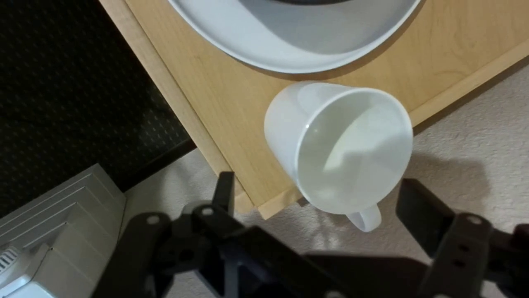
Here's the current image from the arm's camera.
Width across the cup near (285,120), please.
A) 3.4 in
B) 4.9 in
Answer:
A) 3.4 in
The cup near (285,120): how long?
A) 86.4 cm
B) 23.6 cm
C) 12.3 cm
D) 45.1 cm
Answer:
C) 12.3 cm
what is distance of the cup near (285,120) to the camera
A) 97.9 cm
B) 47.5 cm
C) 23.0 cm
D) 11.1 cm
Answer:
C) 23.0 cm
